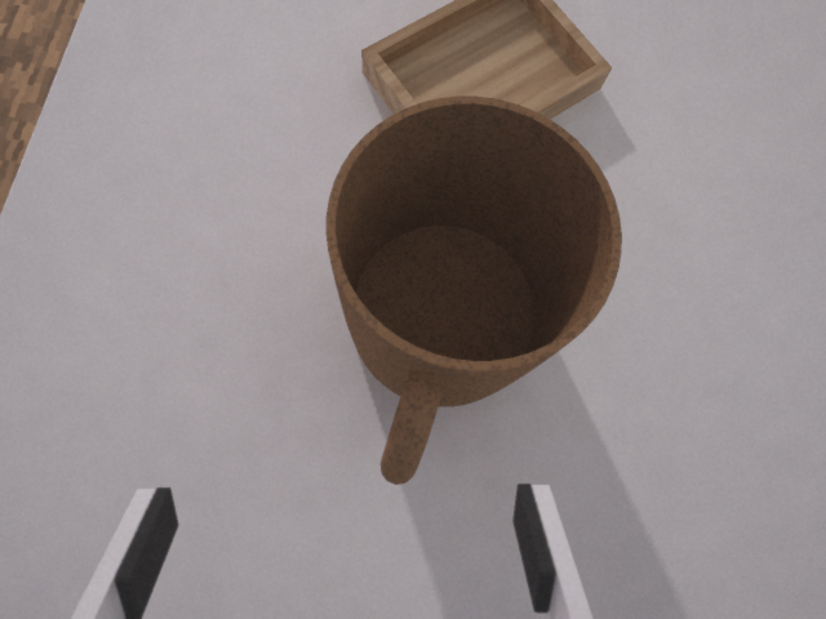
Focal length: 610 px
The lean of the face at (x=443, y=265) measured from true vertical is 90°.
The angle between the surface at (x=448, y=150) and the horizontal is 89°.
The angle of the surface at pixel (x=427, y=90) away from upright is 90°.
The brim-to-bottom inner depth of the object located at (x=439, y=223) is 3 inches.
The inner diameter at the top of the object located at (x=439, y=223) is 3 inches.
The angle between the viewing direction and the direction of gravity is 16°.
